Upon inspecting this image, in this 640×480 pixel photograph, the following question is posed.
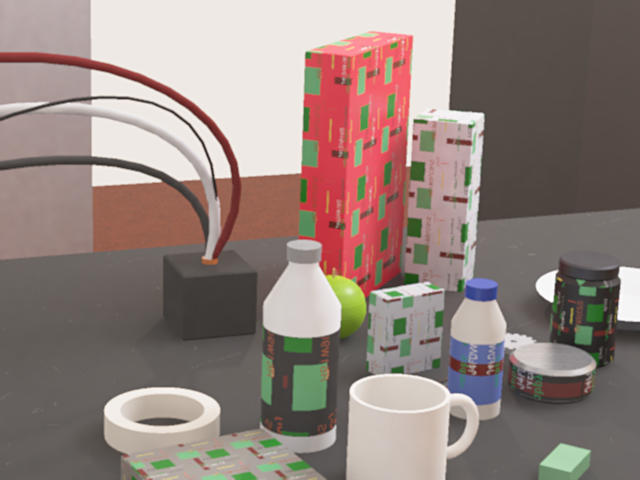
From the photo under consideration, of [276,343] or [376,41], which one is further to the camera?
[376,41]

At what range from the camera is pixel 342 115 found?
5.208ft

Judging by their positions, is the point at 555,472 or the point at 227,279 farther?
the point at 227,279

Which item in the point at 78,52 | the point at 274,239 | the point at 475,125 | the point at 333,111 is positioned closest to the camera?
the point at 333,111

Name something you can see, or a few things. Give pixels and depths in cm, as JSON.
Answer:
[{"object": "box", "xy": [356, 155], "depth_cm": 162.2}]

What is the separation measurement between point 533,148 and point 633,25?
0.347 metres

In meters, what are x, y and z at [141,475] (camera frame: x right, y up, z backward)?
(-0.145, -0.191, -1.186)

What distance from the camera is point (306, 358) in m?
1.269

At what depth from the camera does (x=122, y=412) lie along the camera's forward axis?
1.326 m

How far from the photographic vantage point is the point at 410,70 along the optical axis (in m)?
1.741

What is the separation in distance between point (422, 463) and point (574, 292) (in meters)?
0.369

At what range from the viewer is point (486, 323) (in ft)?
4.447

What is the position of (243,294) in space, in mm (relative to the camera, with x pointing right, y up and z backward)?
(-82, -58, -1563)

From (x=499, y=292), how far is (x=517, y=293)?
0.021 metres

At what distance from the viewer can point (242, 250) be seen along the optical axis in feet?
6.173

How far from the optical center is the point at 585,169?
292.0cm

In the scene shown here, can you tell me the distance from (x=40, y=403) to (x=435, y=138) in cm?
58.3

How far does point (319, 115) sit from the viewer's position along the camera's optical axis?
1599 millimetres
